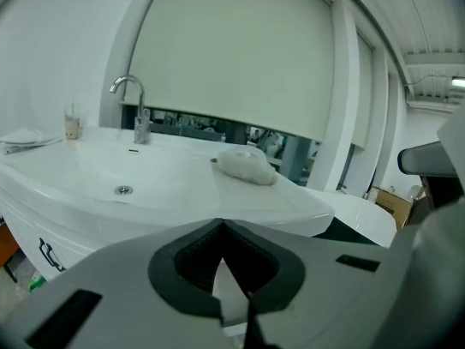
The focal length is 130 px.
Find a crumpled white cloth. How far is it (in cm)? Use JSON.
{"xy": [245, 165], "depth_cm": 34.2}
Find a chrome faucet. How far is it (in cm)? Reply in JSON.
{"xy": [142, 128], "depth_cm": 45.5}
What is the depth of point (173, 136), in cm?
59.3
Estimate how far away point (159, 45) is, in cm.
58.3
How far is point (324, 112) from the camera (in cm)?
90.6
